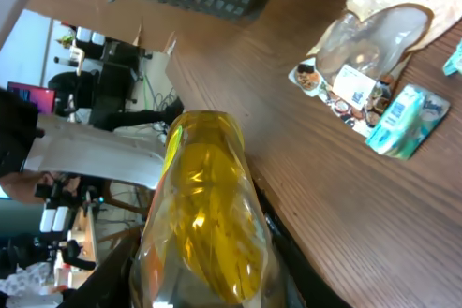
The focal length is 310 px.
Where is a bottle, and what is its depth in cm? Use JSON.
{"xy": [225, 272], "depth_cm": 7.5}
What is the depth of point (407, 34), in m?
0.342
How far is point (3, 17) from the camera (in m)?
0.289
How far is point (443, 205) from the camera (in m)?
0.304
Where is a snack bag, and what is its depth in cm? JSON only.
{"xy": [407, 5], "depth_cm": 34.9}
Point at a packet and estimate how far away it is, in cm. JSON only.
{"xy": [415, 113], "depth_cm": 29.5}
